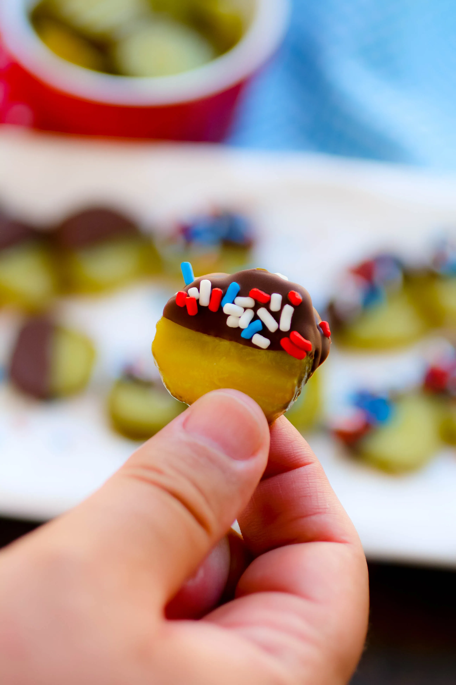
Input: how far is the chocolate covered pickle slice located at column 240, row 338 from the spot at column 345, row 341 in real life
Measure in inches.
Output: Roughly 6.3in in a straight line.
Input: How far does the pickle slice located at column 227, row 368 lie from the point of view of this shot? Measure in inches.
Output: It's roughly 8.2in from the lens.
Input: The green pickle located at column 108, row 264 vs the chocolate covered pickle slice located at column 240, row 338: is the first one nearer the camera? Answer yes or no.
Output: no
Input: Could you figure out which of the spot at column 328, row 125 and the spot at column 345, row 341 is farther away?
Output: Farther: the spot at column 328, row 125
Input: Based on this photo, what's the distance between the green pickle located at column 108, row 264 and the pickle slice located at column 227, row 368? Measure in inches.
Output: I get 7.0in.
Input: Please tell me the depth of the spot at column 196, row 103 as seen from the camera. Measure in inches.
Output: Somewhere near 14.4in.
